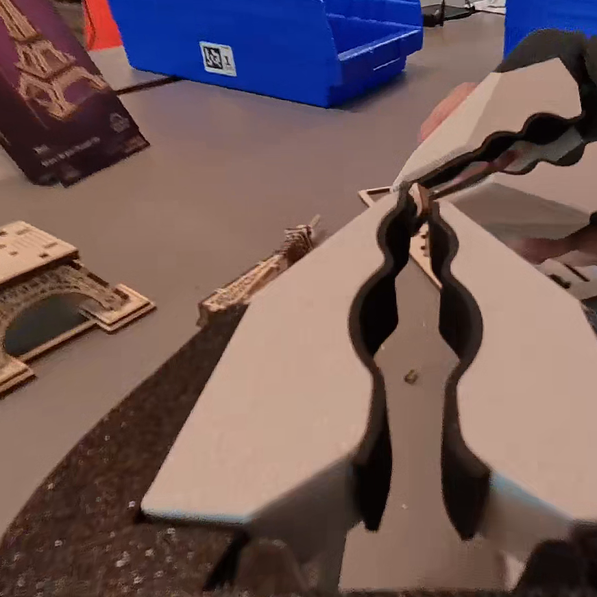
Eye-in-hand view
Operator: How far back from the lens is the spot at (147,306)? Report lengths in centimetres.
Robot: About 29.4 cm
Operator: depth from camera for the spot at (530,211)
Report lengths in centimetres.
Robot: About 15.9 cm
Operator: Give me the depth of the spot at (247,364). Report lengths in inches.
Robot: About 3.5 in
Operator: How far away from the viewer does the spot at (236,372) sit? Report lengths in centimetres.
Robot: About 8.8 cm
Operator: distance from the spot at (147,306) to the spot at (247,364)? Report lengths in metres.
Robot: About 0.215 m
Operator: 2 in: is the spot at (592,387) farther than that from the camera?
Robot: Yes
